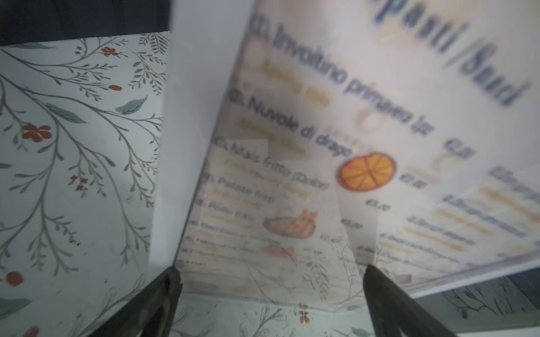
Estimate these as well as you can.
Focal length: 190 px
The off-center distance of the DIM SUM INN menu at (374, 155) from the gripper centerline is 3.2 centimetres to the right.
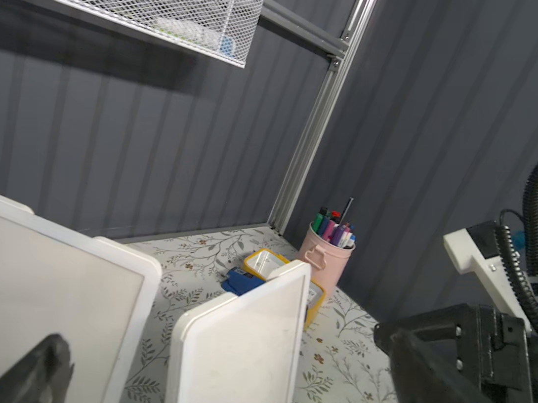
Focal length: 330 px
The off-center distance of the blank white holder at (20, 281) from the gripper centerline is 14.9 centimetres to the left.
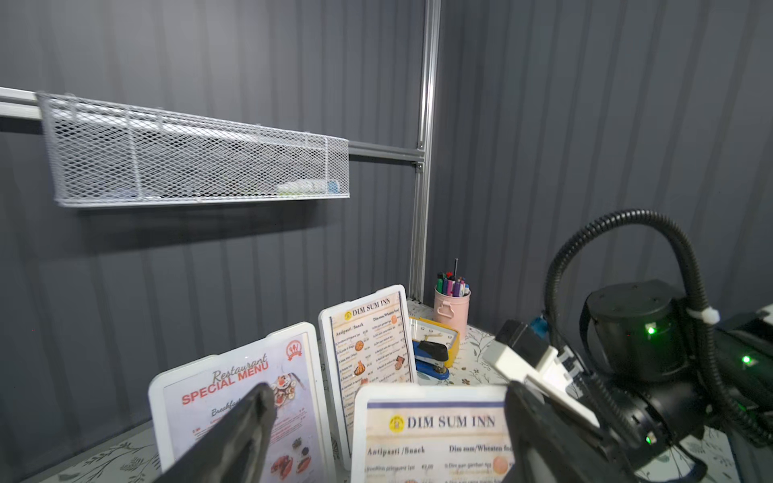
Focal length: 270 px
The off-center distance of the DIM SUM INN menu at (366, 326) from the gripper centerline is 3.1 centimetres to the left.
